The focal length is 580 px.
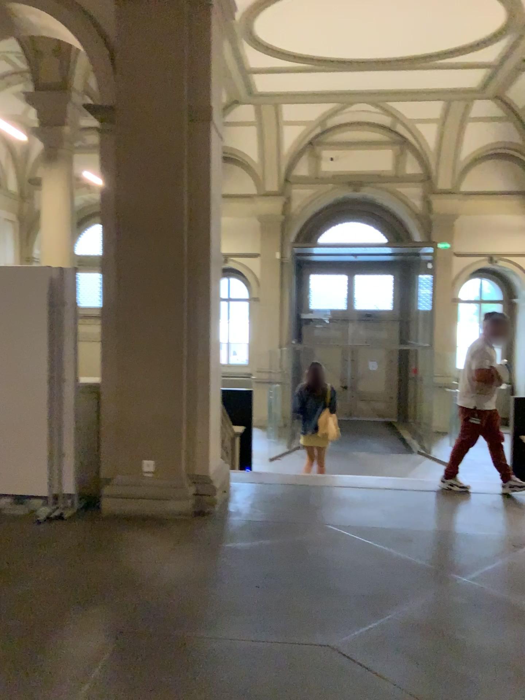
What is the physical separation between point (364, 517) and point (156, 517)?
5.24 feet

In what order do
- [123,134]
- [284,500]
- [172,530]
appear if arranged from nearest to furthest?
[172,530]
[123,134]
[284,500]

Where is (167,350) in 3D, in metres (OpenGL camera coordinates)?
(-0.76, -0.02, -4.58)

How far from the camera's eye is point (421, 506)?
4762 mm

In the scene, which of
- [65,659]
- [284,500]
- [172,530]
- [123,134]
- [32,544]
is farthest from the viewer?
[284,500]

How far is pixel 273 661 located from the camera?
2639mm

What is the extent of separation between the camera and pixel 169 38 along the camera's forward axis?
4508 mm

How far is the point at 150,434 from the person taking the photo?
461 centimetres

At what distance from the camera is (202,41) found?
181 inches

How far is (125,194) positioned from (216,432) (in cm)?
205

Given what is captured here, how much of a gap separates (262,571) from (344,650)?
2.95 feet

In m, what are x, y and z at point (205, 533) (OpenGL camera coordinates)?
(-0.42, -1.32, -4.15)

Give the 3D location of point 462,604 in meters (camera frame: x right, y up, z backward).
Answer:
(1.07, -1.39, -3.16)

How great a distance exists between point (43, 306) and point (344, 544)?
2859 millimetres

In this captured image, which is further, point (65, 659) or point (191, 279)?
point (191, 279)

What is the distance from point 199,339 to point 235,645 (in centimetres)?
245

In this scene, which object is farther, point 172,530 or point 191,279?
point 191,279

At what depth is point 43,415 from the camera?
15.1 ft

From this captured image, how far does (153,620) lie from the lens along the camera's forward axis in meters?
2.96

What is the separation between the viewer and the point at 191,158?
180 inches

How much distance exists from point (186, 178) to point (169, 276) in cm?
78

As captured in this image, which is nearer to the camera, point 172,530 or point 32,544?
point 32,544

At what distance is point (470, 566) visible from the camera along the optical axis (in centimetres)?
363
